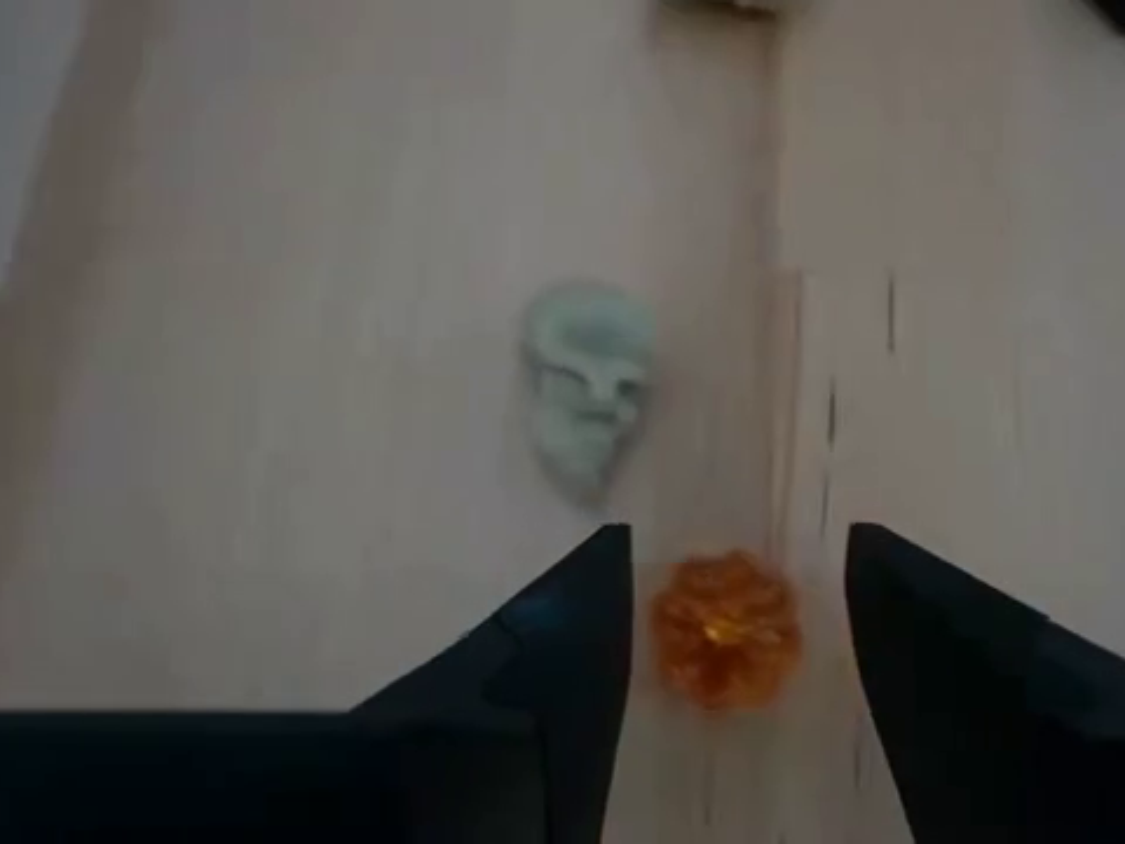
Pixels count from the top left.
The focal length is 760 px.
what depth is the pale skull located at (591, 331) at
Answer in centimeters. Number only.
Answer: 13
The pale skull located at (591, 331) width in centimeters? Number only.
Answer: 2
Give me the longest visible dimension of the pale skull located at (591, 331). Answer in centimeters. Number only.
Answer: 4
